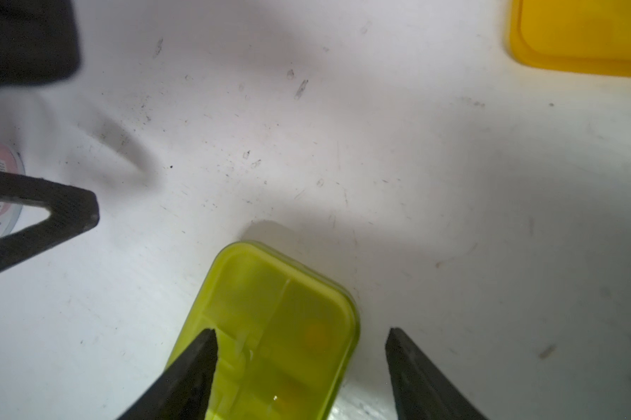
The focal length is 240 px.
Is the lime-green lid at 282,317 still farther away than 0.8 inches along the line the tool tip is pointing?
No
